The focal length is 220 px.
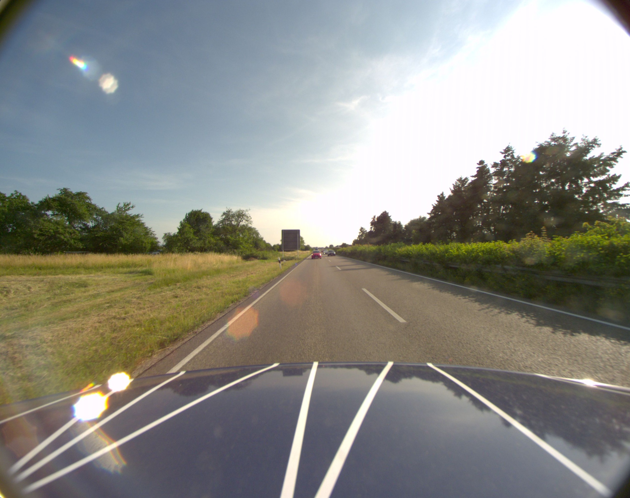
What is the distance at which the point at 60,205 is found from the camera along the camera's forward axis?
38.8 m

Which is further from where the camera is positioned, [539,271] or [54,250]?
[54,250]

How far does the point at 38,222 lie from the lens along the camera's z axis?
36757 mm

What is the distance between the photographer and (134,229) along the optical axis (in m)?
36.2

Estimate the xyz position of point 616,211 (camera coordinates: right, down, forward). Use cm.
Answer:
(3254, -432, 2393)

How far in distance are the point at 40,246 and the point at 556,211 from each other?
211 feet

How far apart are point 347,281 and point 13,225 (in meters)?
60.9

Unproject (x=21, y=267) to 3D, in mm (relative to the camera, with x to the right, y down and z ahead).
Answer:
(-24482, 1348, 18384)

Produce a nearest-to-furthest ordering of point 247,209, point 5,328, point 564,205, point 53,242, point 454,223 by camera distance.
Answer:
1. point 5,328
2. point 564,205
3. point 53,242
4. point 454,223
5. point 247,209

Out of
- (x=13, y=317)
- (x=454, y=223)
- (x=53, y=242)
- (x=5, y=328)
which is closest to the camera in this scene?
(x=5, y=328)

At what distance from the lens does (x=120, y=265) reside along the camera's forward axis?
62.8ft

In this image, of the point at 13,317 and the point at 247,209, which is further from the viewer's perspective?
the point at 247,209

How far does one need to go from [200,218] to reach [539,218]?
46.5 meters

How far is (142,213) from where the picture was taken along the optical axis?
38474 mm

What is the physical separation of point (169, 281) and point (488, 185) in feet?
154

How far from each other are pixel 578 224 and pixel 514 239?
7.49 meters

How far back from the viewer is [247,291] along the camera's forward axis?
28.6 feet

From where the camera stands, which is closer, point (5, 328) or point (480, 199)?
point (5, 328)

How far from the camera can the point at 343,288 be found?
921cm

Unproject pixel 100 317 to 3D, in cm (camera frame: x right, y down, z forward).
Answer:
(-643, 196, 660)

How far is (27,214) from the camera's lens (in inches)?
1511

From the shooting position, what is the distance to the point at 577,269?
5374 mm

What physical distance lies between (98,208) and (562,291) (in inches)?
2491
